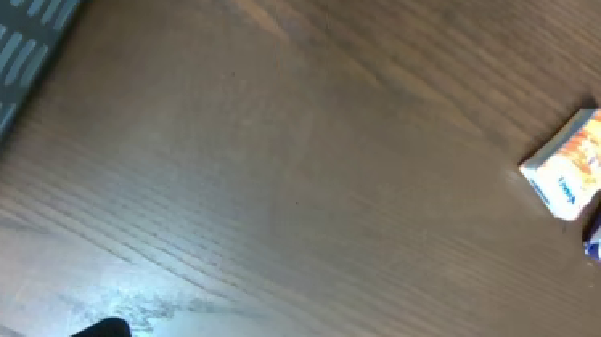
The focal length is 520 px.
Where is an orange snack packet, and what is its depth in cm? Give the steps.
Location: (585, 156)
Edge pixels: (554, 136), (600, 187)
Size in the image = √((600 − 554)² + (187 − 136)²) = 69 px
True size ≈ 5.1 cm
Depth = focal length × true size / size in the image = 520 × 5.1 / 69 = 38.4 cm
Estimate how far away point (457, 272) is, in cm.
40.0
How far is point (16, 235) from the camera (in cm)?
33.0
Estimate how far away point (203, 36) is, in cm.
35.3
